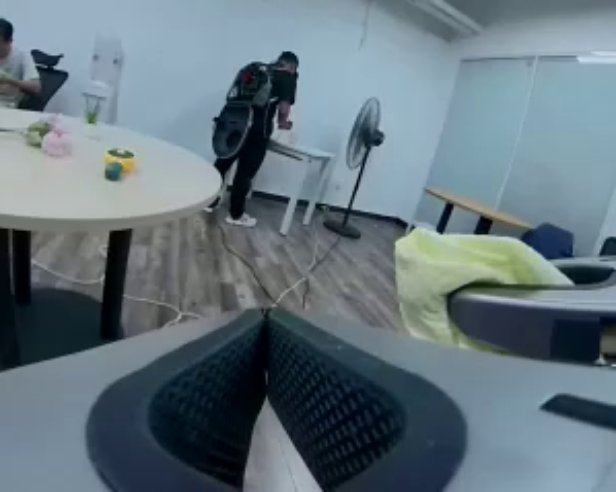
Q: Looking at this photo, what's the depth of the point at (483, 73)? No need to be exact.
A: About 11 ft
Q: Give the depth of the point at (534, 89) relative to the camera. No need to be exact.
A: About 9 ft
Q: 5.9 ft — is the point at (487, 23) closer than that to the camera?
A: No
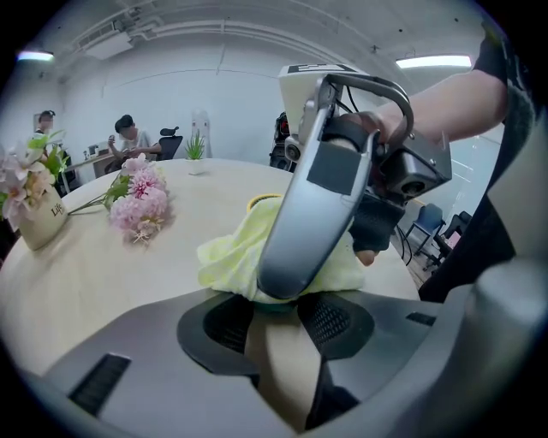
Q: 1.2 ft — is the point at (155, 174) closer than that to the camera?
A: Yes
